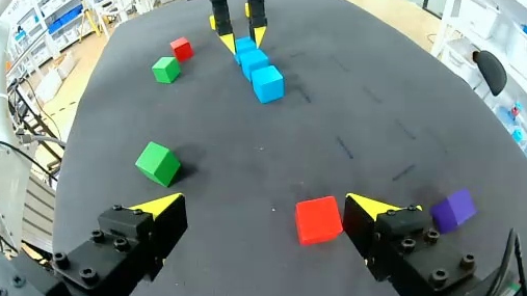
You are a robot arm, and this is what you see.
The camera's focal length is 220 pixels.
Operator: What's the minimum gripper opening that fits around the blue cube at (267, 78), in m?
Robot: 0.035m.
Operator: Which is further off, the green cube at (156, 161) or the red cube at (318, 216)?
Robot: The green cube.
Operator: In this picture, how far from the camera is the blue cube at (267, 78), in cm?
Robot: 25.5cm.
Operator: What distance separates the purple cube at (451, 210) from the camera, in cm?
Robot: 13.3cm.
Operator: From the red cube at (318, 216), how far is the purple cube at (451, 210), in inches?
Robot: 4.9in.
